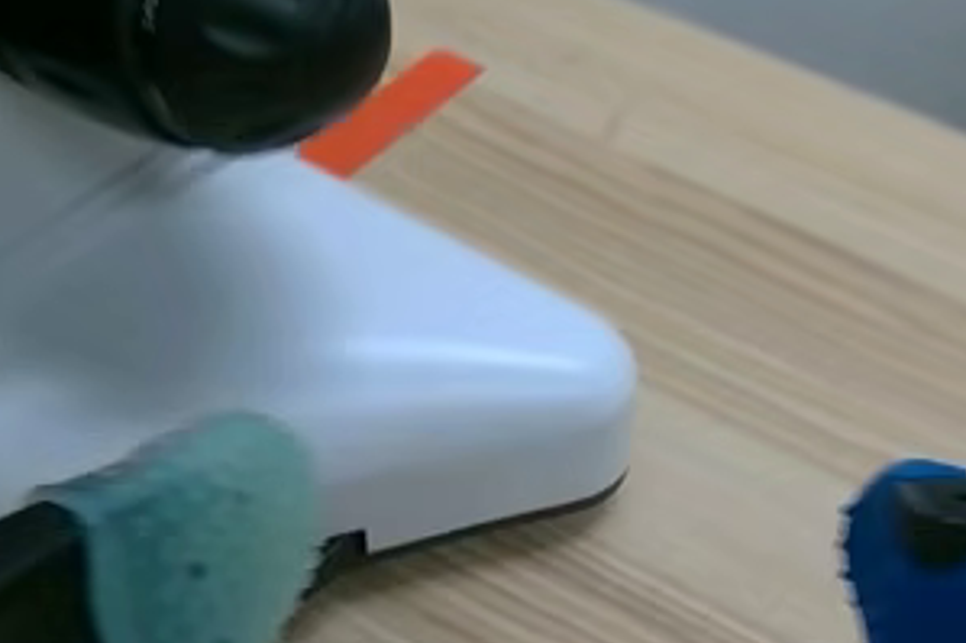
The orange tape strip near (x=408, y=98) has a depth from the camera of 40.1 cm.
